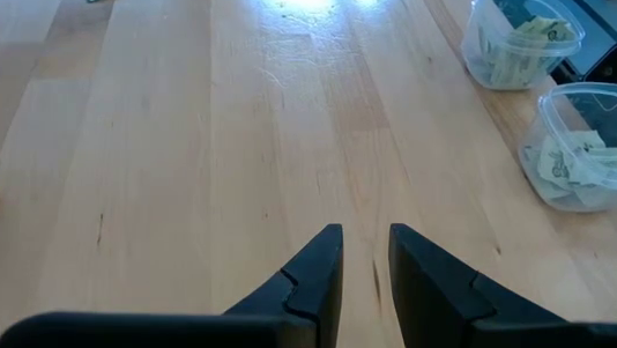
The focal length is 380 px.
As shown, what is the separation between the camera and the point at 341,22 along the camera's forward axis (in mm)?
386

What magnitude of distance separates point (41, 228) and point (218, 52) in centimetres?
19.9

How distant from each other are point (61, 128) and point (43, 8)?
0.165 metres

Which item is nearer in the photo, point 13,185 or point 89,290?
point 89,290

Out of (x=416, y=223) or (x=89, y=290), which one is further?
(x=416, y=223)

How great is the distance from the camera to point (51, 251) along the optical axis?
0.727ft

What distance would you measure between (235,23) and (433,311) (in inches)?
14.16

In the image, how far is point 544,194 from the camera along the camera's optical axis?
10.51 inches

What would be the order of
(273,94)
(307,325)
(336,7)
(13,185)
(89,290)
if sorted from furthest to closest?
(336,7) → (273,94) → (13,185) → (89,290) → (307,325)

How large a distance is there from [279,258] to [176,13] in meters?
0.277

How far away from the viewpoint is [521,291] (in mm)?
230

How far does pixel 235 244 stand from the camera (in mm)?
233

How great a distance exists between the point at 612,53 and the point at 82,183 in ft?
1.404

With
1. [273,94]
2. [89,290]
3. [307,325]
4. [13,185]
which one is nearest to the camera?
[307,325]

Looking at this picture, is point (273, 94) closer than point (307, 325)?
No

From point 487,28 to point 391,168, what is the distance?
6.21 inches

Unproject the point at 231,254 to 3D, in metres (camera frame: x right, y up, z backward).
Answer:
(-0.047, -0.049, -0.229)

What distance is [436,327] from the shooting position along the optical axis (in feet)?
0.225

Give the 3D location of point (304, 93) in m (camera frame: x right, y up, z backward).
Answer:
(-0.003, 0.069, -0.319)

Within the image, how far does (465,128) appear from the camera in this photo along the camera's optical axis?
1.018ft

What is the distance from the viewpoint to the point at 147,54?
0.332 m

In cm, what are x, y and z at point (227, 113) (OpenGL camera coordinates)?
(-6.4, 4.8, -29.8)

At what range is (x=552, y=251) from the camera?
0.248 metres
